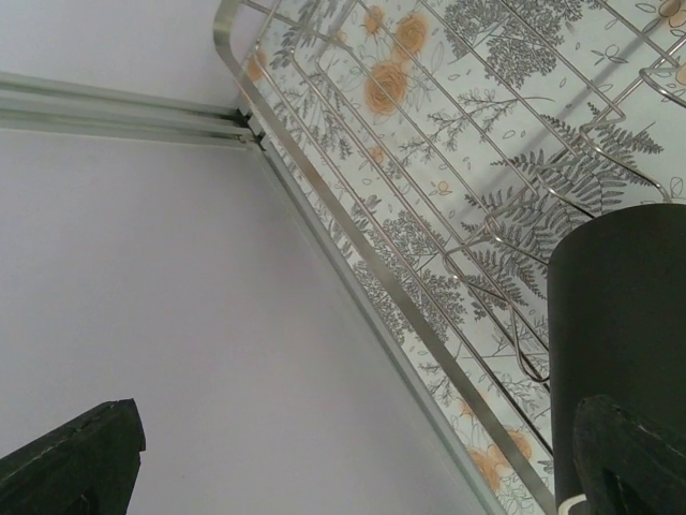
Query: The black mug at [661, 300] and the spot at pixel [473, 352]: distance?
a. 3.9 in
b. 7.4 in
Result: b
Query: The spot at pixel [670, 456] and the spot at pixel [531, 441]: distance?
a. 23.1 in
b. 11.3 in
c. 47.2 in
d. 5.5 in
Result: b
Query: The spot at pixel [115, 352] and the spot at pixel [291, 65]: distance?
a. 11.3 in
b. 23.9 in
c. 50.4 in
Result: a
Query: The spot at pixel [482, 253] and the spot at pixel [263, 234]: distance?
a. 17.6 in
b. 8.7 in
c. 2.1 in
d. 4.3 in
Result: b
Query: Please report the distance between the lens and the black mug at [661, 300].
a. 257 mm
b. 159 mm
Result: b
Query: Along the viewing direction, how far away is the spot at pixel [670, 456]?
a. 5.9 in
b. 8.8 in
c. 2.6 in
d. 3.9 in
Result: c
